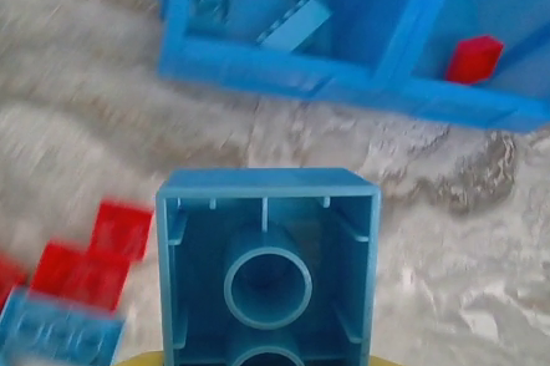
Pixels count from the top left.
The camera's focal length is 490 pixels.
What's the real length of the light blue lego located at (40,325), longest dimension in centimetres? Number only.
6.3
What's the range from the camera to the light blue lego located at (40,325) in centimetres? Number only.
26.1
Find the true width of the light blue lego located at (40,325). Measure in centimetres. Number only.
3.0
